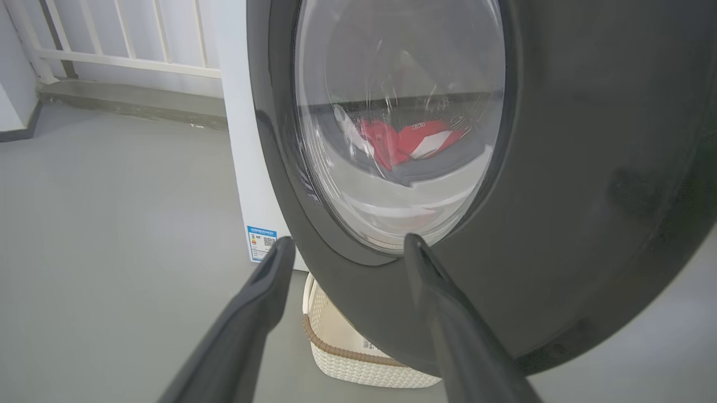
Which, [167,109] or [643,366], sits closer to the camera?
[643,366]

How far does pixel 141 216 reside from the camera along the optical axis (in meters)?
0.663

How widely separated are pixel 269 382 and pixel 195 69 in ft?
3.619

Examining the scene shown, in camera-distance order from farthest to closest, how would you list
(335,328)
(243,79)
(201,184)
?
(201,184), (335,328), (243,79)

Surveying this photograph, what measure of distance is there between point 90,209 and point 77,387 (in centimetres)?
45.0

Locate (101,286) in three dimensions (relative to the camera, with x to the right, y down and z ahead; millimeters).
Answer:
(-507, 142, 508)

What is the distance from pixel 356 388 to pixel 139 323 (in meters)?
0.410

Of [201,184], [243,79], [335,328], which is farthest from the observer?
[201,184]

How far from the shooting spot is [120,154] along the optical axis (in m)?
0.836

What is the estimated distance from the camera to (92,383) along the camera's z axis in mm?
391

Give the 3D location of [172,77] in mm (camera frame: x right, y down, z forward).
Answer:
(-759, -556, 1064)

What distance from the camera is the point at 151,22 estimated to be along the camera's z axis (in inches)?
36.40

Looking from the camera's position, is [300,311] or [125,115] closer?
[300,311]

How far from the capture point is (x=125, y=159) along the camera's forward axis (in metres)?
0.824

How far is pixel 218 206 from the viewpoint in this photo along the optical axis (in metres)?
0.749

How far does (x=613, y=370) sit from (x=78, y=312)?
3.790 ft

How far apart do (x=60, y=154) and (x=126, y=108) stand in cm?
30.0

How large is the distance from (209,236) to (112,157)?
19.41 inches

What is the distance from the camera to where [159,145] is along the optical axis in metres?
0.918

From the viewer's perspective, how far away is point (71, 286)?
0.494 m

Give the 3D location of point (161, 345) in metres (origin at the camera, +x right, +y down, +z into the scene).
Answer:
(-0.344, 0.228, 0.457)

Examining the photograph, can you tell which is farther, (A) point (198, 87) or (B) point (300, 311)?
(A) point (198, 87)

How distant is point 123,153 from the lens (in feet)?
2.767
